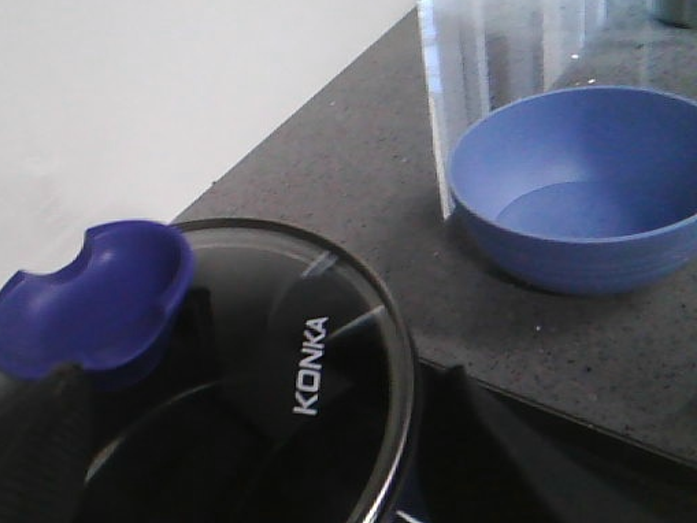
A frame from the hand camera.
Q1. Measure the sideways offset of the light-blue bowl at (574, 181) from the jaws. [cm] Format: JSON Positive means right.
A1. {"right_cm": 21.5}

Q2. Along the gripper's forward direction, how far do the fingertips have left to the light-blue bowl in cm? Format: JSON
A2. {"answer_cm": 33.4}

